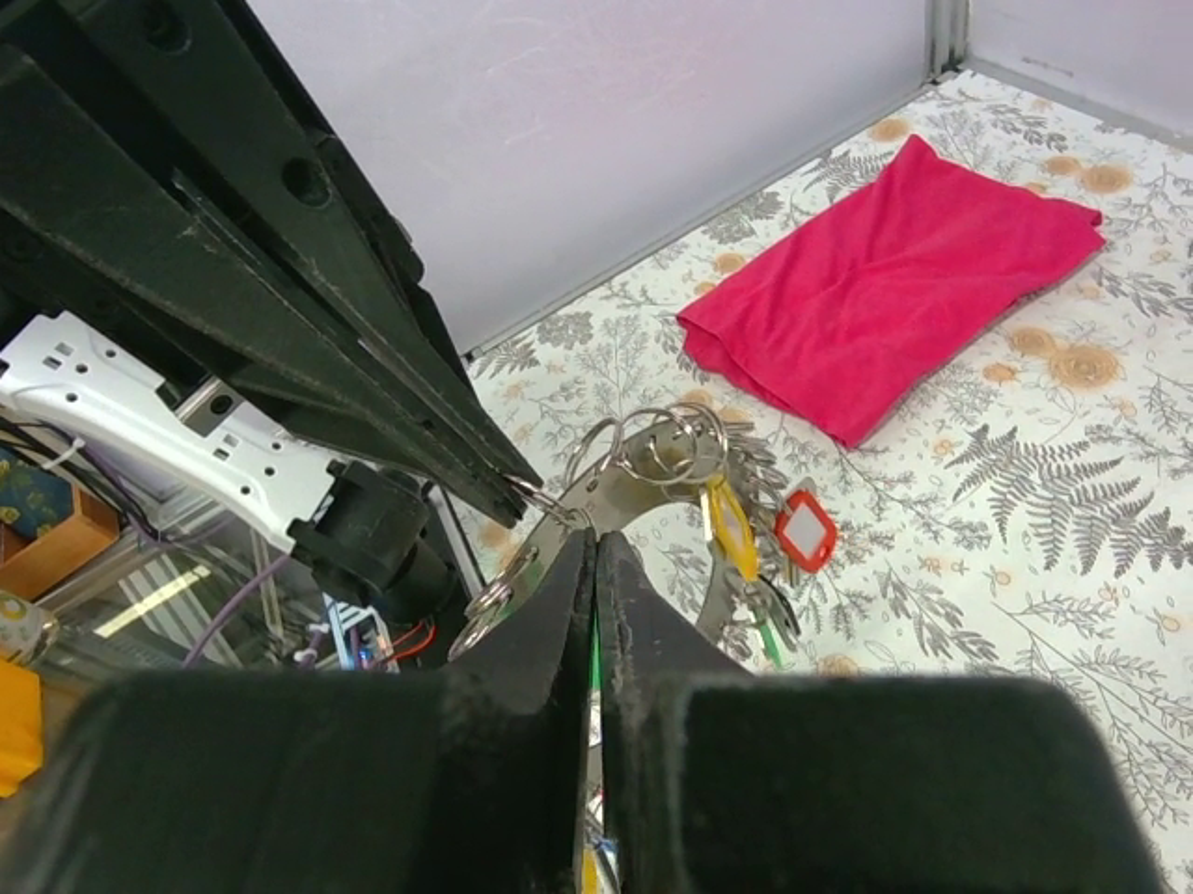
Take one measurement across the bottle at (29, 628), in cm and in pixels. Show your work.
Physical size ≈ 5.5 cm
Endpoints: (29, 604), (29, 663)
Size in pixels = 663 - 604 = 59 px
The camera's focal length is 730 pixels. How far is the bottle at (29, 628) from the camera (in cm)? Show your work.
Distance = focal length · physical size / size in pixels = 730 · 5.5 / 59 = 68.1 cm
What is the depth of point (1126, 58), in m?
0.663
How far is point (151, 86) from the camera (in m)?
0.126
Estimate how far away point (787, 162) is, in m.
0.838
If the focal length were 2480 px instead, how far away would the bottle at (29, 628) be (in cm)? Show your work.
Distance = focal length · physical size / size in pixels = 2480 · 5.5 / 59 = 231.2 cm
